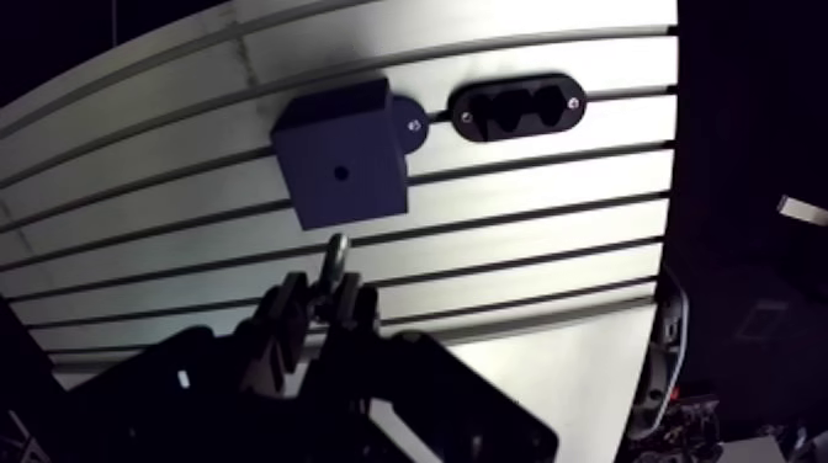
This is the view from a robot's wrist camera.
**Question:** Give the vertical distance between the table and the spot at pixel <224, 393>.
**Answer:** 27.7 centimeters.

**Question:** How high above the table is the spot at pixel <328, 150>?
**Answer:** 7.0 centimeters.

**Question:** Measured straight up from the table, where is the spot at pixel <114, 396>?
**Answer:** 27.9 centimeters.

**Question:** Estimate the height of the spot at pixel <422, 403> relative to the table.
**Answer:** 26.2 centimeters.

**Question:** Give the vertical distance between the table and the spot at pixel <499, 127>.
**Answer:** 3.8 centimeters.

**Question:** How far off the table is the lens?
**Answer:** 33.8 centimeters.

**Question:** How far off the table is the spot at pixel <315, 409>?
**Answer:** 28.0 centimeters.

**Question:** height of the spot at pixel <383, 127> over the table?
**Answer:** 7.0 centimeters.

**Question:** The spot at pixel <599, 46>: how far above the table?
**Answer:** 0.0 centimeters.

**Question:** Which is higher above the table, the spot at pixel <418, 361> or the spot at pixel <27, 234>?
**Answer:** The spot at pixel <418, 361>.

